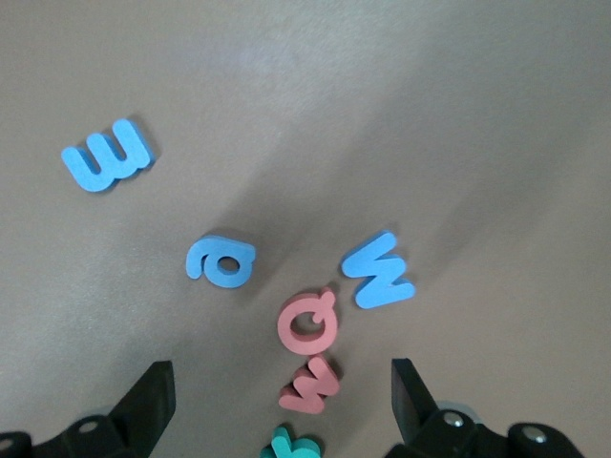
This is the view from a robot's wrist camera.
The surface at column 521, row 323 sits 8.4 in from the camera.
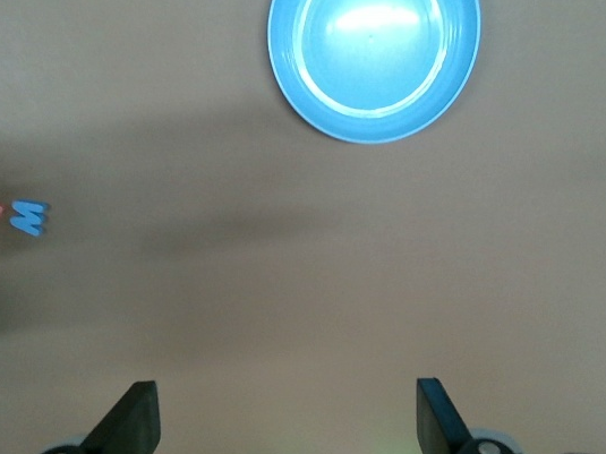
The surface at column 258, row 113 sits 17.7 in from the camera.
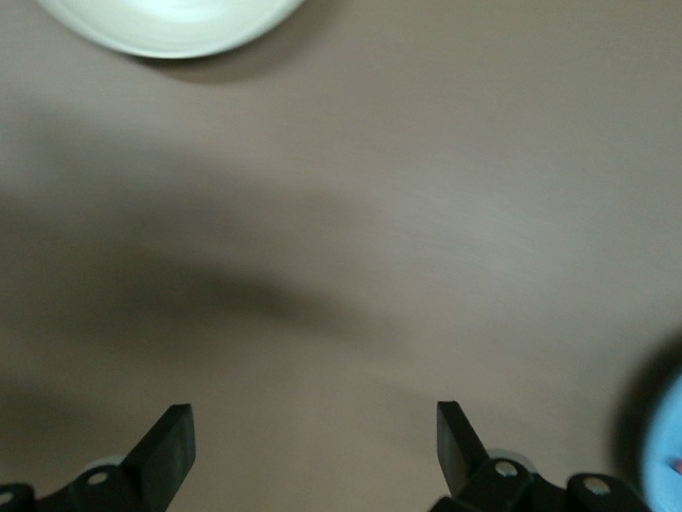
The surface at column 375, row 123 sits 10.5 in from the camera.
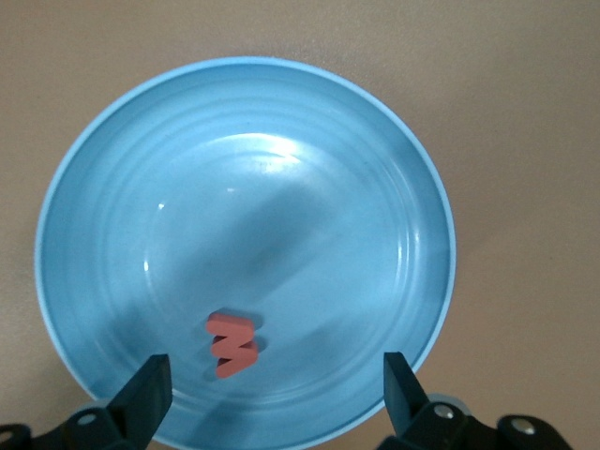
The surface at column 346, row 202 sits 7.5 in from the camera.
